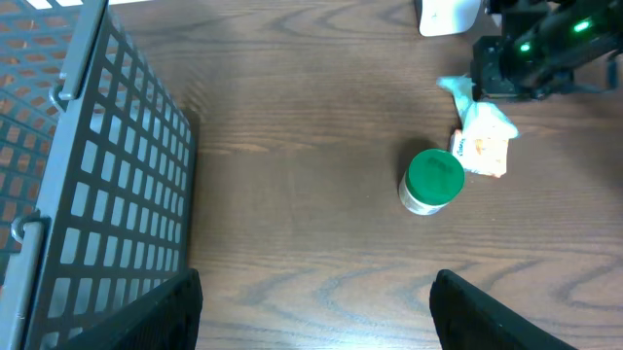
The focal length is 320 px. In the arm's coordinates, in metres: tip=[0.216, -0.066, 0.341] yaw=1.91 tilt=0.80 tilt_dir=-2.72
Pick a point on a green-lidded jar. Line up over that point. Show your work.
Green-lidded jar: pixel (433, 179)
Going straight down, the gripper lands at: (333, 288)
Gap right in the picture ≈ 0.119 m
Gap up in the picture ≈ 0.121 m
Picture right, in the arm's axes = (cos(yaw), sin(yaw)) = (cos(1.91), sin(1.91)) = (-0.333, 0.943)
Picture up, in the arm's axes = (-sin(yaw), cos(yaw)) = (-0.943, -0.333)
Move = gap right * picture right + gap up * picture up = 0.119 * (-0.333, 0.943) + 0.121 * (-0.943, -0.333) = (-0.154, 0.072) m
Target = tip + move = (0.216, -0.066) + (-0.154, 0.072) = (0.062, 0.006) m
Length of the move = sqrt((-0.154)^2 + 0.072^2) = 0.170 m
Lined up already (within 0.02 m)? 0.170 >= 0.02, so no
